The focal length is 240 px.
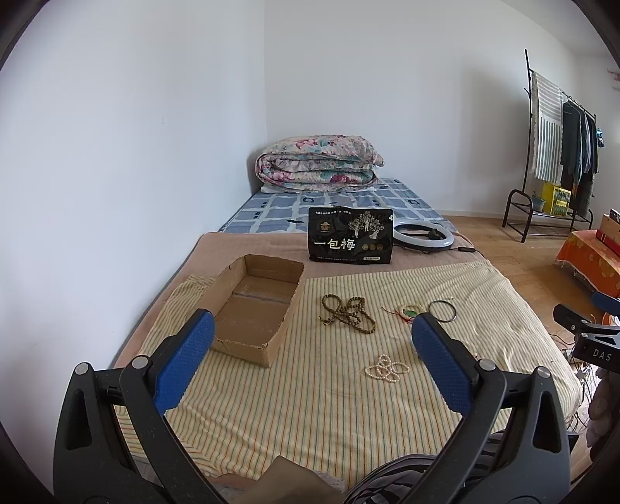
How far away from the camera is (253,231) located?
35.59 inches

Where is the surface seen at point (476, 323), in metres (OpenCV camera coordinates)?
(0.365, 0.175, 0.414)

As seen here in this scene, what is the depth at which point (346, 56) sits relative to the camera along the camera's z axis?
137.3 cm

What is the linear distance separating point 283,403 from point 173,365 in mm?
309

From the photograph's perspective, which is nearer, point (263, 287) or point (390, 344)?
point (390, 344)

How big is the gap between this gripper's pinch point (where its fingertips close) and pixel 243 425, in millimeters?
283

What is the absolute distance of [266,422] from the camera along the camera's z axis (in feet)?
0.90

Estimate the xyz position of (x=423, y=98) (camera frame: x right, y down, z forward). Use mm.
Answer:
(889, -1152, 1478)

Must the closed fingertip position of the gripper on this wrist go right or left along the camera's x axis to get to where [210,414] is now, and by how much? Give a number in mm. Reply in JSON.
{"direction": "left", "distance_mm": 152}

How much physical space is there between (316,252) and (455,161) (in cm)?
175.1

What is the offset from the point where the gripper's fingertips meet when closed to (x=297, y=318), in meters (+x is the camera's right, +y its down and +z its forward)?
(-0.027, 0.117, 0.346)

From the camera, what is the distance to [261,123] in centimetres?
150.9

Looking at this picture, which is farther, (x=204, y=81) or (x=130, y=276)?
(x=204, y=81)

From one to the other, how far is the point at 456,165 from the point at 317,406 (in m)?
2.09

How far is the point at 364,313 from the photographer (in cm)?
47.5

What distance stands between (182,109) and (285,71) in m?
1.24

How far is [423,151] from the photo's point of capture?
1.68 metres

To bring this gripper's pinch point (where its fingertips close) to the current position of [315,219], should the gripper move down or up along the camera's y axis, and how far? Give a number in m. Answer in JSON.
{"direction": "up", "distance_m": 0.105}

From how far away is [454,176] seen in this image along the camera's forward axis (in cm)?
174.9

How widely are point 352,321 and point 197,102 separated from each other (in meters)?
0.84

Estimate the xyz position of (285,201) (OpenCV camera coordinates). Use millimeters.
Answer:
(-134, -231, 1250)

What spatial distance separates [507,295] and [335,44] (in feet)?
6.19

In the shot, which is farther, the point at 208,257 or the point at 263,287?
the point at 208,257

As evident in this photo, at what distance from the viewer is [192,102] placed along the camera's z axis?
0.64m

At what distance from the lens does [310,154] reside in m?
1.27

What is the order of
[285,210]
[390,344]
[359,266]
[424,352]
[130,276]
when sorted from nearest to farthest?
[424,352] → [390,344] → [130,276] → [359,266] → [285,210]

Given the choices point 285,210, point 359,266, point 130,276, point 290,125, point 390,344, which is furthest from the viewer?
point 290,125
